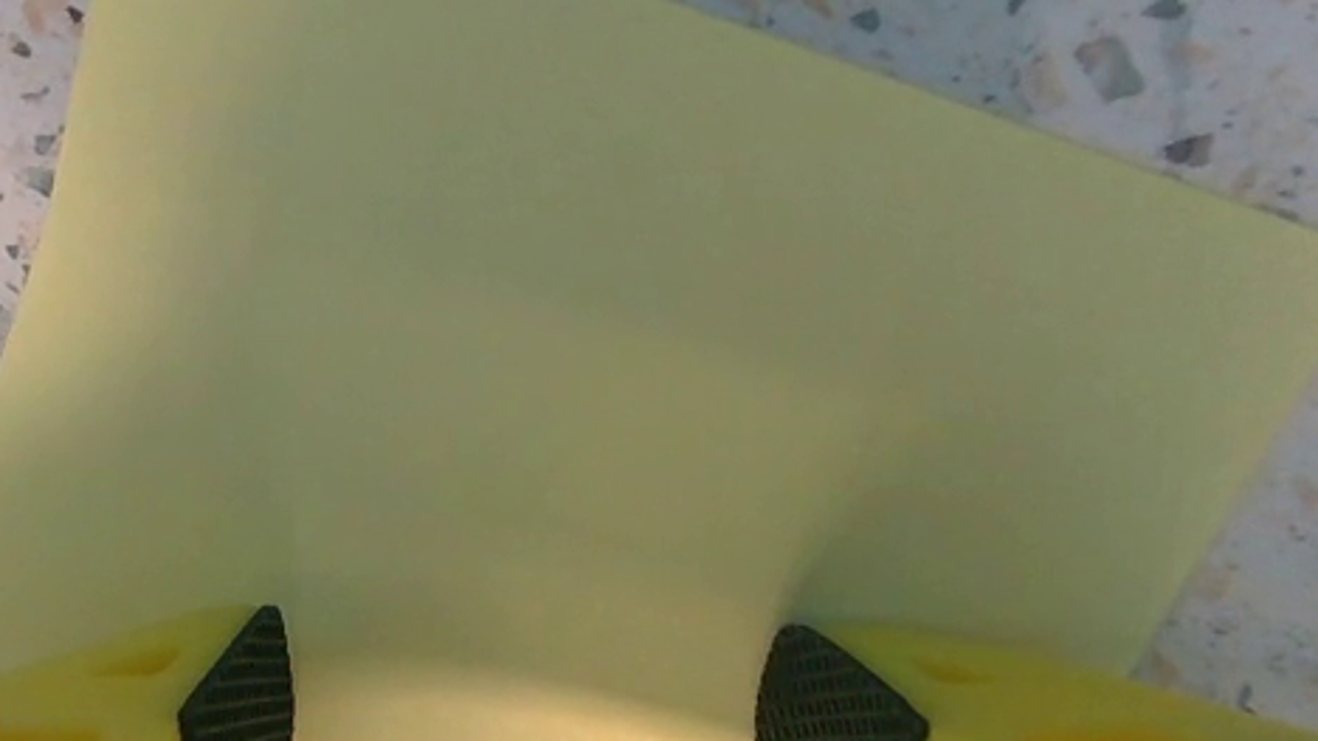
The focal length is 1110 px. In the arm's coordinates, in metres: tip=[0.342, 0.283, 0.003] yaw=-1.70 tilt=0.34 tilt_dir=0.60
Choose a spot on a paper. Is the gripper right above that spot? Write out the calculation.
Paper: pixel (502, 314)
Where the gripper would land: (544, 662)
Gap right in the picture ~ -0.003 m
Gap up in the picture ~ 0.031 m
Picture right, in the arm's axes = (cos(yaw), sin(yaw)) = (cos(-1.70), sin(-1.70)) = (-0.129, -0.992)
Picture up, in the arm's axes = (-sin(yaw), cos(yaw)) = (0.992, -0.129)
Move = gap right * picture right + gap up * picture up = -0.003 * (-0.129, -0.992) + 0.031 * (0.992, -0.129) = (0.031, -0.001) m
New position = tip + move = (0.342, 0.283) + (0.031, -0.001) = (0.373, 0.282) m
Distance to move = sqrt(0.031**2 + (-0.001)**2) = 0.031 m
Lined up (within 0.02 m)? 0.031 >= 0.02, so no
